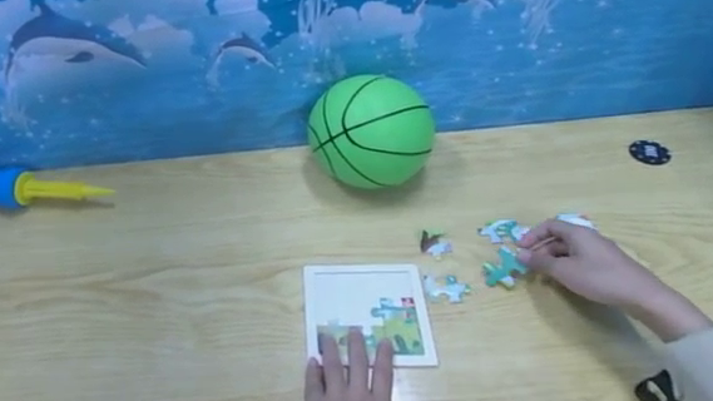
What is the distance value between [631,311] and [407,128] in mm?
248

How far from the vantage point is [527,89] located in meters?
0.731

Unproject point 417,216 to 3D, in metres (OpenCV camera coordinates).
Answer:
(0.061, 0.017, 0.663)

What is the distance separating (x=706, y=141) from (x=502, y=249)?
31.5cm

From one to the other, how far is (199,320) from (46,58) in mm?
342

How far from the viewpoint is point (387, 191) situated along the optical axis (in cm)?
68.4

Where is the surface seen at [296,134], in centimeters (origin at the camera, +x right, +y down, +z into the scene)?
(-7.1, -8.9, 73.3)

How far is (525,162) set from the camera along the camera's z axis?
2.361 feet

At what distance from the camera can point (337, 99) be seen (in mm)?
610

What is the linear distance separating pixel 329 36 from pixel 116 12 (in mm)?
227

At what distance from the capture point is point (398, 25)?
2.102 ft

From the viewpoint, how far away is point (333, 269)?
0.614 metres

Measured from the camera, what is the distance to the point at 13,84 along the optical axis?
0.586 meters

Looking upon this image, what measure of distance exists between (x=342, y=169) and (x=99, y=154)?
12.16 inches

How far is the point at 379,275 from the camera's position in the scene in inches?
24.00

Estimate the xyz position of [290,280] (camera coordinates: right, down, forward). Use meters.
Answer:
(-0.066, 0.088, 0.606)

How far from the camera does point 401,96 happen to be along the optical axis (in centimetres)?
62.2
